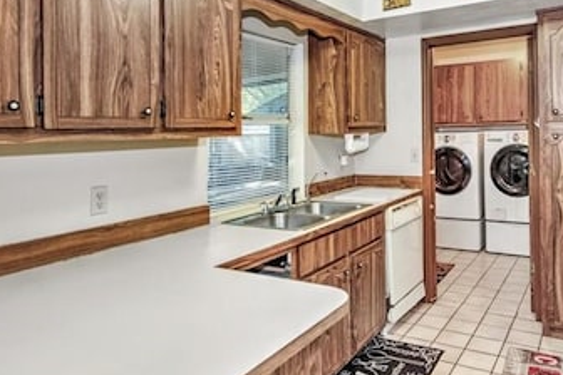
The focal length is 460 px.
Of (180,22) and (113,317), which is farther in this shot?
(180,22)

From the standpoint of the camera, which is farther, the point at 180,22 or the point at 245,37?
the point at 245,37

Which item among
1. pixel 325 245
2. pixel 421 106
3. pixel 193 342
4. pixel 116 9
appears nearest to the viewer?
pixel 193 342

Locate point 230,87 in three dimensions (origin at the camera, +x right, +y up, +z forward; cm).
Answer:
(-23, 49, 217)

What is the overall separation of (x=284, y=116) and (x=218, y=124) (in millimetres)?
1070

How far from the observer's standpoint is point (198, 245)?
6.68ft

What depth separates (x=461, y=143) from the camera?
4.97 m

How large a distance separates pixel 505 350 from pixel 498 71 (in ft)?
10.3

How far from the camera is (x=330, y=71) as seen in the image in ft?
10.1

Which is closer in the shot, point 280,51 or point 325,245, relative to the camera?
point 325,245

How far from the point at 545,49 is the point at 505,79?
82.2 inches

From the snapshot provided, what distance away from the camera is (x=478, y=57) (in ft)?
16.0

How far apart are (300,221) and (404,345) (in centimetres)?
104

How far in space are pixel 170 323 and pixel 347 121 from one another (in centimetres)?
222

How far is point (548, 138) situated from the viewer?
285 centimetres

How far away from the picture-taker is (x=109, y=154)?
2009 millimetres

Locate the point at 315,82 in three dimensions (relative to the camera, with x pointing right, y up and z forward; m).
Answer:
(0.25, 0.75, 3.15)

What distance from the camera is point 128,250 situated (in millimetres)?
1992

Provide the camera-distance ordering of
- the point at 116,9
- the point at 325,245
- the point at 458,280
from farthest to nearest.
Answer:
the point at 458,280 → the point at 325,245 → the point at 116,9

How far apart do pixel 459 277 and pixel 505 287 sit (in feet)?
1.40

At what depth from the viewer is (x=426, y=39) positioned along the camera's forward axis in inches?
133

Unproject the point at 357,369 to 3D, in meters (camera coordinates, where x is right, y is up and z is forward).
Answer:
(0.45, -1.02, 2.73)

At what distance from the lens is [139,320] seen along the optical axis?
4.11ft
